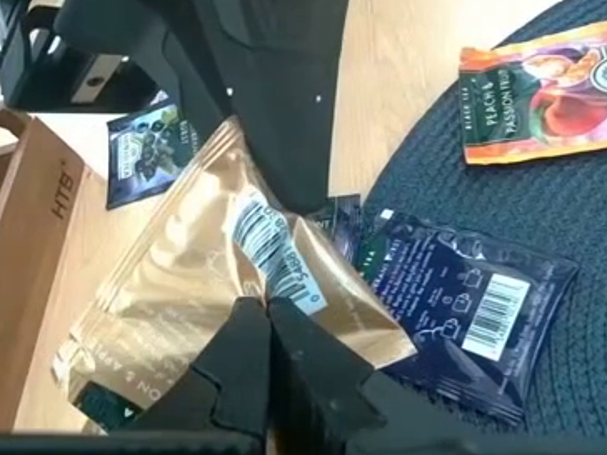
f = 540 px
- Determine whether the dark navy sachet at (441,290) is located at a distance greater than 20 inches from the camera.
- No
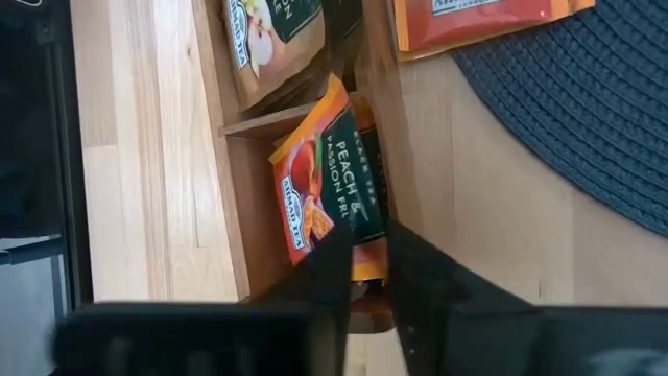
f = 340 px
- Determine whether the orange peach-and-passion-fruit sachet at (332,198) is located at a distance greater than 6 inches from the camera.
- No
